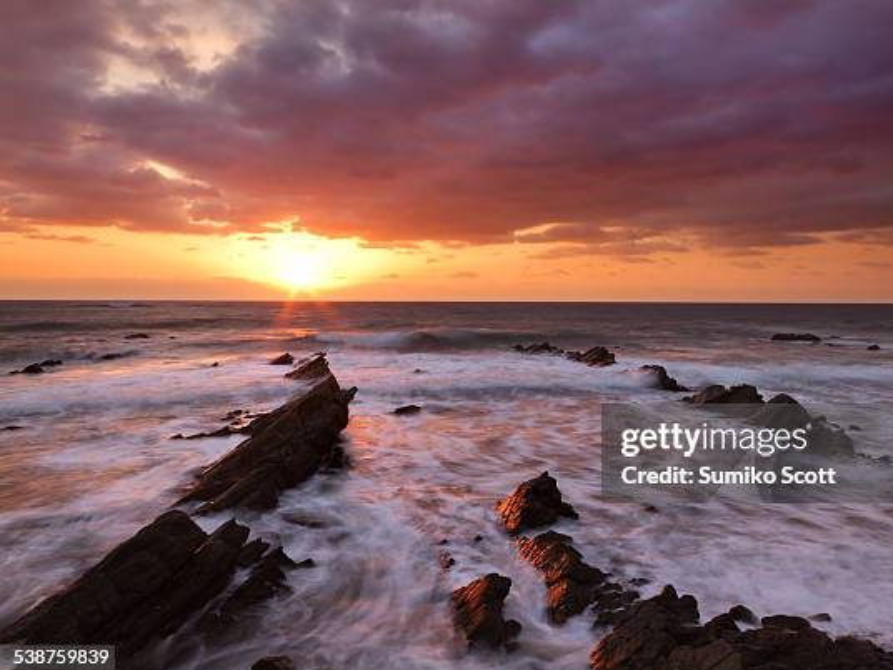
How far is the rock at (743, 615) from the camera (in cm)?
693.8
